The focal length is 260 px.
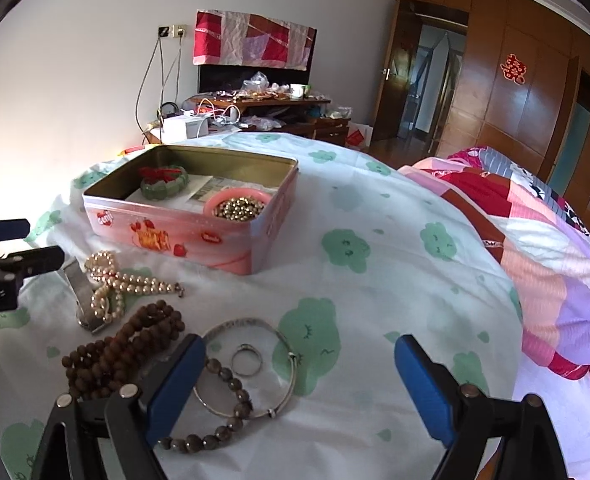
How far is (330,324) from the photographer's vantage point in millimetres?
166

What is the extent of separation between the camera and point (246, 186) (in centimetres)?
31.2

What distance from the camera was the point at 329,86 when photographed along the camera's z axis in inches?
81.99

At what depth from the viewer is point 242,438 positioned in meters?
0.097

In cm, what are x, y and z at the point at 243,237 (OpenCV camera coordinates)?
(-3.6, -0.2, 17.6)

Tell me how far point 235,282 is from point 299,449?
0.127 meters

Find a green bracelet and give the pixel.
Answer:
[164, 182]

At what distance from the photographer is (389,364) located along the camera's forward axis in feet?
0.465

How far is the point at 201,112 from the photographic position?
1296 millimetres

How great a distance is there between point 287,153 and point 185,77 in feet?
4.381

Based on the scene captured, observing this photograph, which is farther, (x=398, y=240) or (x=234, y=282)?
(x=398, y=240)

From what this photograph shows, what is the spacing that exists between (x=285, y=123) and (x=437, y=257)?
1572mm

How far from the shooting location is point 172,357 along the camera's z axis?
0.256 feet

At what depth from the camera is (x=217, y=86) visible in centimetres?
131.0

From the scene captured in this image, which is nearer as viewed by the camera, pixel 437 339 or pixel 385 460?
pixel 385 460

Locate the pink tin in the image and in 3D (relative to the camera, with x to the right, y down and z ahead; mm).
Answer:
[204,232], at (-66, -6, 180)

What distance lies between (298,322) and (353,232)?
12.6cm

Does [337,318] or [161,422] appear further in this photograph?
[337,318]

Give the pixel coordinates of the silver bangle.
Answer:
[250, 371]

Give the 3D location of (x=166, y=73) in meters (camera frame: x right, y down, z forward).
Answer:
(-0.733, -0.984, 1.122)
